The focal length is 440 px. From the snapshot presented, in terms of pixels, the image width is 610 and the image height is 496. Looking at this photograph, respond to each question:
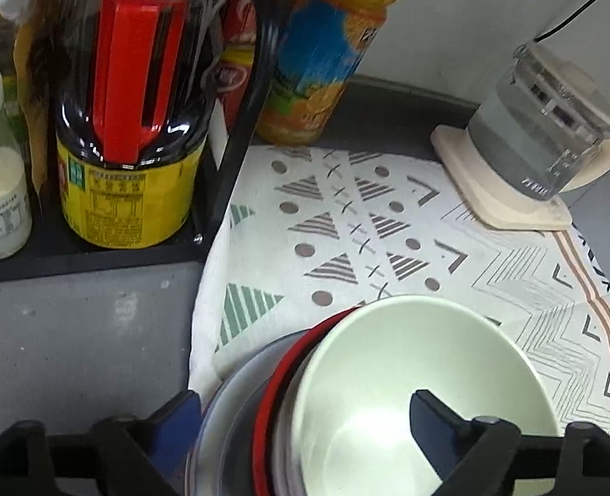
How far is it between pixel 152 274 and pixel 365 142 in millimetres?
282

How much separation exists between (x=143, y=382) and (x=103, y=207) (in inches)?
4.39

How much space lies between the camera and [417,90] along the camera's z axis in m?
0.533

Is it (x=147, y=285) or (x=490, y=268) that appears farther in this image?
(x=490, y=268)

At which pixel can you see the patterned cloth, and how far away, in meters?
(370, 230), 0.405 meters

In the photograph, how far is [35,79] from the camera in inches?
8.09

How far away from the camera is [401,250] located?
0.405 m

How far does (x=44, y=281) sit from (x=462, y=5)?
503 mm

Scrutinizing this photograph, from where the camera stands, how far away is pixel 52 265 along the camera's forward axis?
0.260 meters

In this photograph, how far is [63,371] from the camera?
238mm

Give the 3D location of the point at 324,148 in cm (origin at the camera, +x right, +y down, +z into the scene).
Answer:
(2.0, -10.2, 44.1)

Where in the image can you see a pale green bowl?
(406, 372)

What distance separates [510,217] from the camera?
0.479 meters

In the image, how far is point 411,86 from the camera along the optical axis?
0.534 metres

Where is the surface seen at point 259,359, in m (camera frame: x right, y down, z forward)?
(-0.028, 0.066, 0.256)

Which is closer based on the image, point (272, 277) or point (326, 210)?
point (272, 277)

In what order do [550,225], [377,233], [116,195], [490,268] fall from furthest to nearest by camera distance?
[550,225] → [490,268] → [377,233] → [116,195]

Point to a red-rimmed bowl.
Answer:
(262, 448)

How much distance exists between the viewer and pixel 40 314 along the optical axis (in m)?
0.252

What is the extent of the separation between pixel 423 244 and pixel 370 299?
0.102 m

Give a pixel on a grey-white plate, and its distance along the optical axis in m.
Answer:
[217, 430], 0.214 m

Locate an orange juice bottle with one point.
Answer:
(335, 48)
